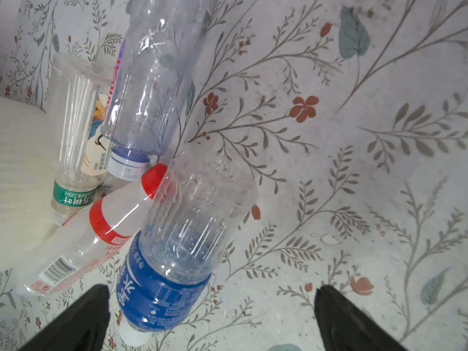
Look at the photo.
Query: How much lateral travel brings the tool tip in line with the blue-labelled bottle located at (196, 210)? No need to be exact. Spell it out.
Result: left: ten millimetres
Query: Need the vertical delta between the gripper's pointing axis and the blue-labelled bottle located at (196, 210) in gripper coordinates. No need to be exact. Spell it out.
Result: up: eight millimetres
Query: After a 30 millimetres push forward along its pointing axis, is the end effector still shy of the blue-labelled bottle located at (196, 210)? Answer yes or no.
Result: yes
